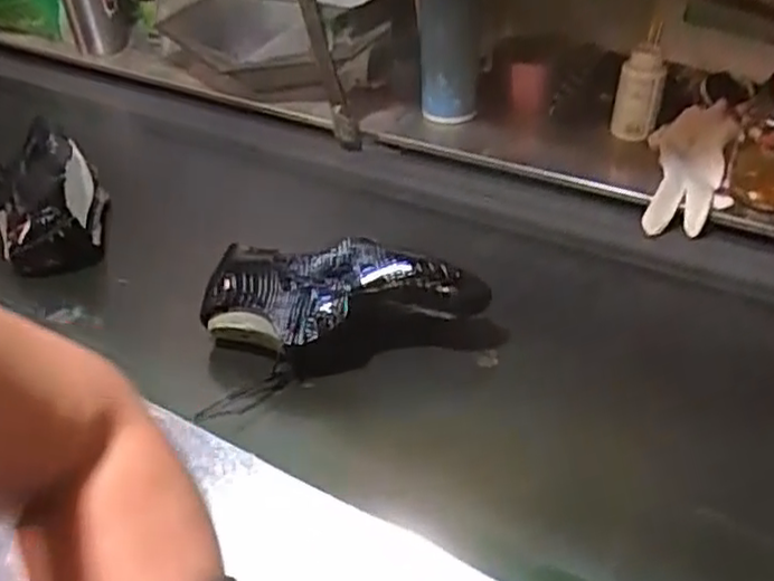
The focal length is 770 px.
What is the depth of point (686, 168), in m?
0.803
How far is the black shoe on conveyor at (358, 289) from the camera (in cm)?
68.3
